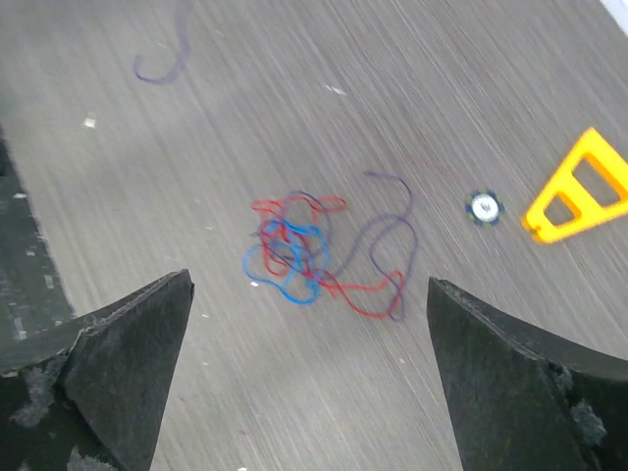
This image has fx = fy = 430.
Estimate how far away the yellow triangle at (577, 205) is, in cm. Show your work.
Real size ≈ 12.9 cm
Edge pixels: (538, 242), (624, 162)
Size in pixels = √((624 - 538)² + (242 - 162)²) = 117 px
Depth = focal length × real size / size in pixels = 430 × 12.9 / 117 = 47.4 cm
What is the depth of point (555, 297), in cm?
44.0
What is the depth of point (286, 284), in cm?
45.6
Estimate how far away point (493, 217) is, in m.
0.46
